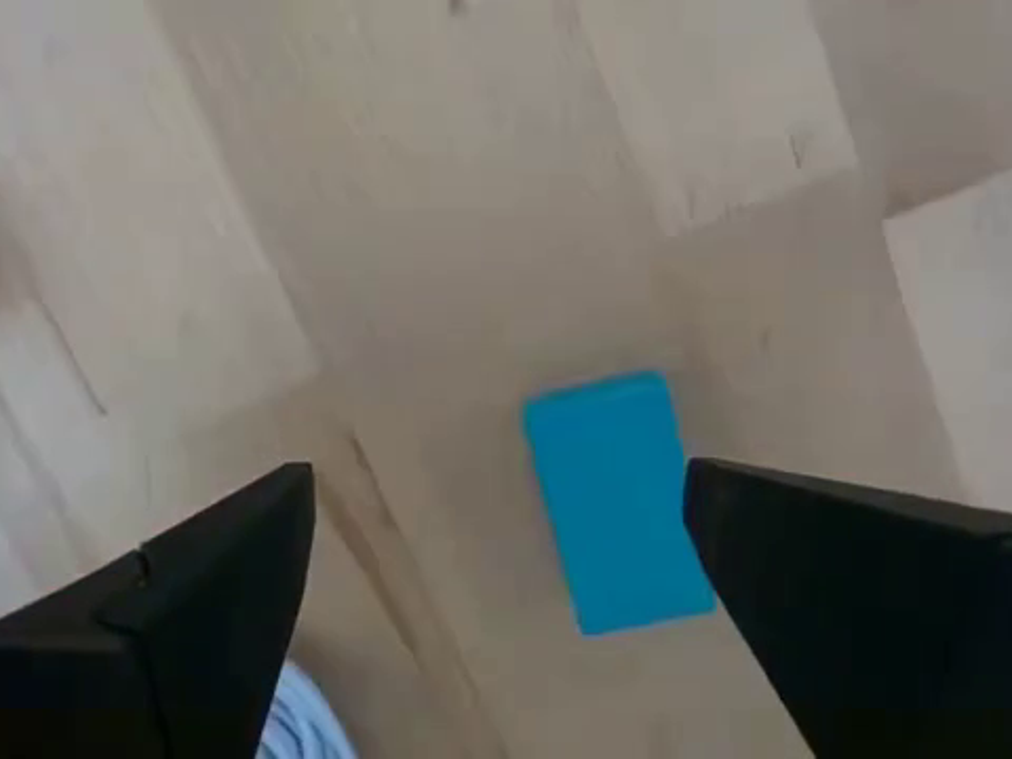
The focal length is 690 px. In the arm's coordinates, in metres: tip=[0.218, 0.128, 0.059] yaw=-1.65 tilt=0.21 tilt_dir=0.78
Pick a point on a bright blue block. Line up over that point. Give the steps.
Bright blue block: at (608, 454)
Where the gripper would land: (530, 395)
Gap right in the picture ~ 0.019 m
Gap up in the picture ~ -0.012 m
Picture right, in the arm's axes = (cos(yaw), sin(yaw)) = (cos(-1.65), sin(-1.65)) = (-0.079, -0.997)
Picture up, in the arm's axes = (-sin(yaw), cos(yaw)) = (0.997, -0.079)
Move = gap right * picture right + gap up * picture up = 0.019 * (-0.079, -0.997) + (-0.012) * (0.997, -0.079) = (-0.013, -0.018) m
Goal = tip + move = (0.218, 0.128) + (-0.013, -0.018) = (0.205, 0.110) m
Distance to move = sqrt((-0.013)**2 + (-0.018)**2) = 0.022 m
Already lined up (within 0.02 m)? 0.022 >= 0.02, so no
